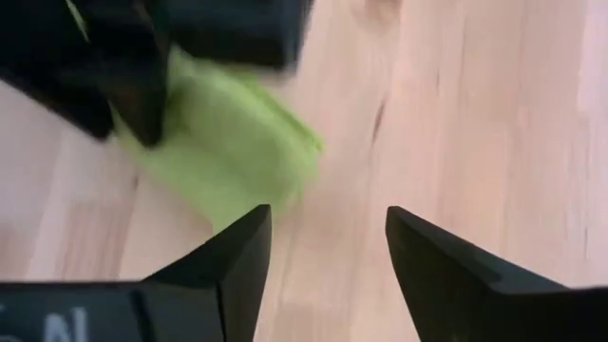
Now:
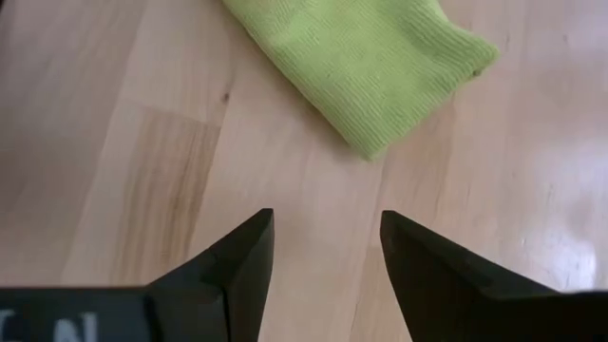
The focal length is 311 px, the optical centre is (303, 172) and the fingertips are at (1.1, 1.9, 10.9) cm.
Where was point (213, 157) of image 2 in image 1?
[127, 235]
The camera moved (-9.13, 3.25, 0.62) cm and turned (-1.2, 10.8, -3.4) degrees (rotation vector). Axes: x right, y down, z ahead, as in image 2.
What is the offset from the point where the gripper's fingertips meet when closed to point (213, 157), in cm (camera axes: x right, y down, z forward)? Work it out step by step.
In image 1: (127, 235)
Lens distortion: small
Corrected for the turn = (127, 235) rotated by (1.2, -10.8, 3.4) degrees = (36, 223)
Disparity in x = 36 - 213 = -177 px
Pixels from centre = 36 - 303 = -267 px
Depth = (focal length * move right - pixels from centre * move ahead) / disparity = (311 * (-9.13) - (-267) * 0.62) / (-177) = (-2839.43 - (-165.54)) / (-177) = -2673.89 / (-177) = 15.1 cm
Right of the camera = (x - centre x) * depth / focal length = (213 - 303) * 15.1 / 311 = -4.4 cm
Down from the camera = (y - centre y) * depth / focal length = (157 - 172) * 15.1 / 311 = -0.7 cm
From the fingertips = (right, down, depth) - fingertips = (-4.4, -0.7, 15.1) - (1.1, 1.9, 10.9) = (-5.5, -2.6, 4.2) cm
Would the fingertips close on that exact spot? no
